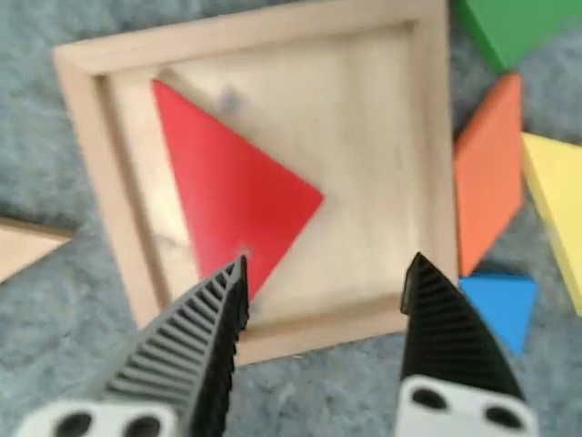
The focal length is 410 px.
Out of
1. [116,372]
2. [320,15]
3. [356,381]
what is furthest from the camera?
[356,381]

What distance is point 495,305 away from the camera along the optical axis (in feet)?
0.45

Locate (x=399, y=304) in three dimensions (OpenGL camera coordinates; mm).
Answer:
(40, -30, -140)

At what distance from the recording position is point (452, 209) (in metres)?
0.13

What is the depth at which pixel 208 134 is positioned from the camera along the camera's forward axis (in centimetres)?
12.1

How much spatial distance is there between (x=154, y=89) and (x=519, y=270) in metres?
0.13

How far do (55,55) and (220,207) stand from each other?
0.198 feet

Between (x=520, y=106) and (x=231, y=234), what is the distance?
93 millimetres

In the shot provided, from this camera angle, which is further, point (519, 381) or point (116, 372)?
point (519, 381)

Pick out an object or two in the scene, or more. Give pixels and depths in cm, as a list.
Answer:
- square wooden tray (246, 31): 11.4 cm

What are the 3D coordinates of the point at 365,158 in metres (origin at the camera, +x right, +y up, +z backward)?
(0.026, 0.017, -0.129)

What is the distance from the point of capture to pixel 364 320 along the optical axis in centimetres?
14.0

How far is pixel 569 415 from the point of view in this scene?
168 mm

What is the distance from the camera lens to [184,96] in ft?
0.40

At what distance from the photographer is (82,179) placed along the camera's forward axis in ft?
0.44

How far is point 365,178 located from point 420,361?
0.07 m

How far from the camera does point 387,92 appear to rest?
0.402 ft

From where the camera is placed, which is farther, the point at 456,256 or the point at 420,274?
the point at 456,256
